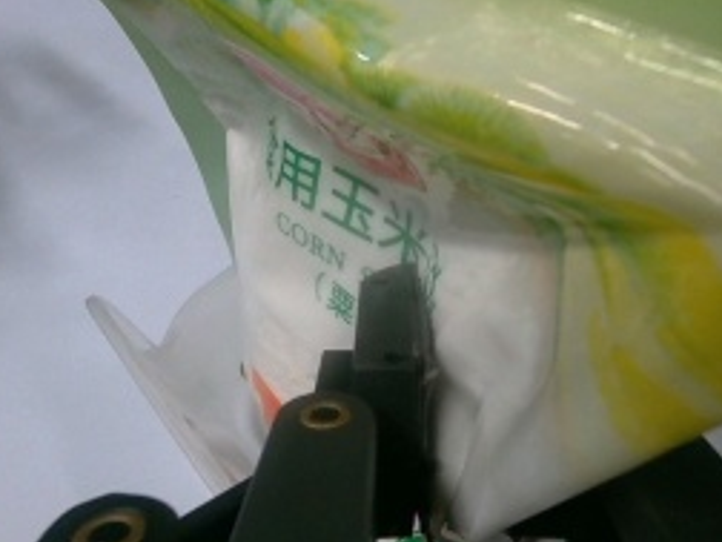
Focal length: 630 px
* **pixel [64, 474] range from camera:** 22 centimetres.
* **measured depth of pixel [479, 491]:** 7 centimetres.
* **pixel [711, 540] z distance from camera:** 5 centimetres.
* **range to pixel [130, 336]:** 26 centimetres.
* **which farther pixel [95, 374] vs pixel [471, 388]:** Pixel [95, 374].
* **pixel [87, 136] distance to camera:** 37 centimetres.
